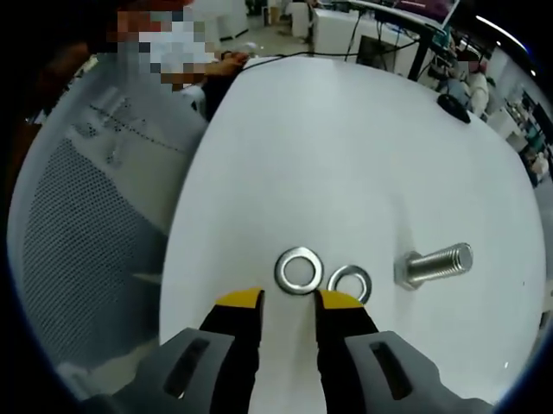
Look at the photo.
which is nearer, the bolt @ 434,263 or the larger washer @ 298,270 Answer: the bolt
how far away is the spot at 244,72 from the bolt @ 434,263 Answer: approx. 37.0 cm
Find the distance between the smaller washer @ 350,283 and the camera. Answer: approx. 12.2 cm
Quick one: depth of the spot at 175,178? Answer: approx. 18.0 cm
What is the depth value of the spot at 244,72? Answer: approx. 25.7 cm
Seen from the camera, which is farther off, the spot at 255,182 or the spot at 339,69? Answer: the spot at 339,69
